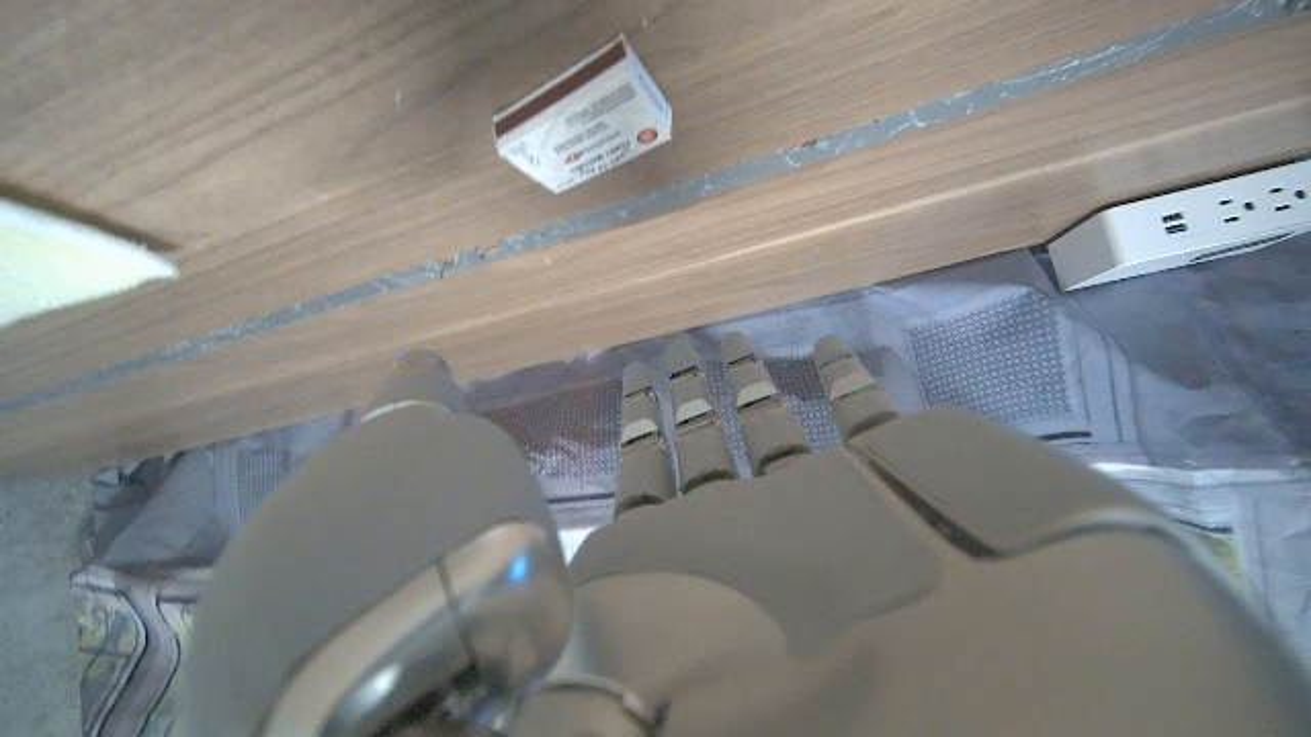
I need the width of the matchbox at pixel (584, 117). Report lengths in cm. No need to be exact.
4
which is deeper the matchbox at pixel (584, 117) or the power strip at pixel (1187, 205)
power strip
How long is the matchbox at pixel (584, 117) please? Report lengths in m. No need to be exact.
0.06
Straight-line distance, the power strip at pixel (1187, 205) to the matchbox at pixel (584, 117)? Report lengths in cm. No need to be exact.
47
